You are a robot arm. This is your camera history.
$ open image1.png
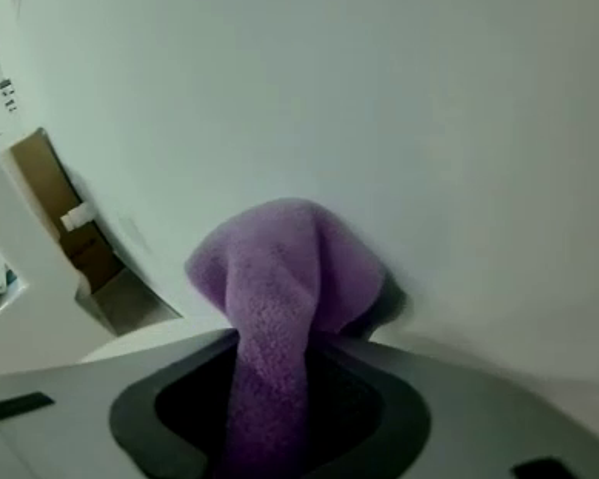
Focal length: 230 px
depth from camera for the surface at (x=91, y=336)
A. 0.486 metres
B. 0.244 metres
A.
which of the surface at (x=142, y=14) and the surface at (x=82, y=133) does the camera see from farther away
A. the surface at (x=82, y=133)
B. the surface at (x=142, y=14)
A.
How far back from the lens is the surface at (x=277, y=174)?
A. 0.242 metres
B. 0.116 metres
B.
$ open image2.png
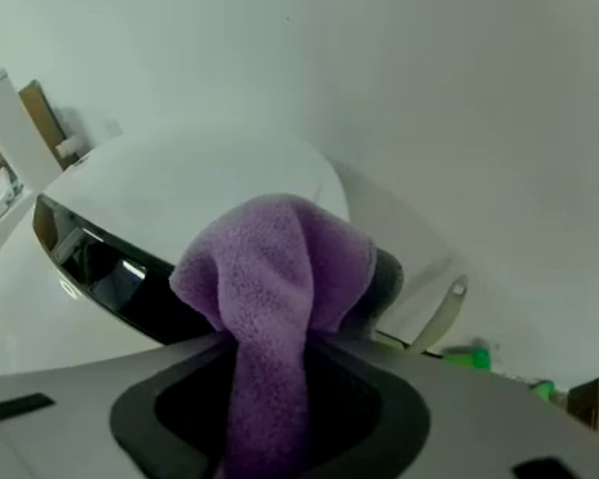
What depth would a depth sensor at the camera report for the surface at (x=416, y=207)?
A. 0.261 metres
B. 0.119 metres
A.
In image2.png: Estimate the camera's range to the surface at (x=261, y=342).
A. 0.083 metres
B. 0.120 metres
A.
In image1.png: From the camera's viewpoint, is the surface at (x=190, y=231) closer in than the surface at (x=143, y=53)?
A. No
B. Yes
A.
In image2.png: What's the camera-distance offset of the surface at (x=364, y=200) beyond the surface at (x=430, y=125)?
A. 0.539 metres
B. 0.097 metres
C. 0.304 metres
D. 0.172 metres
B.
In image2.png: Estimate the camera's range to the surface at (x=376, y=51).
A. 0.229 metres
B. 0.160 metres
B.
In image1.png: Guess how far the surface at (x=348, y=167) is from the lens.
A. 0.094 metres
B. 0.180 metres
A.
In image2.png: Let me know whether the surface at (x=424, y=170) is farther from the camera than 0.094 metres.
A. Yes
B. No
A.
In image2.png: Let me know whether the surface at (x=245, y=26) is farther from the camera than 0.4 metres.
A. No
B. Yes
A.
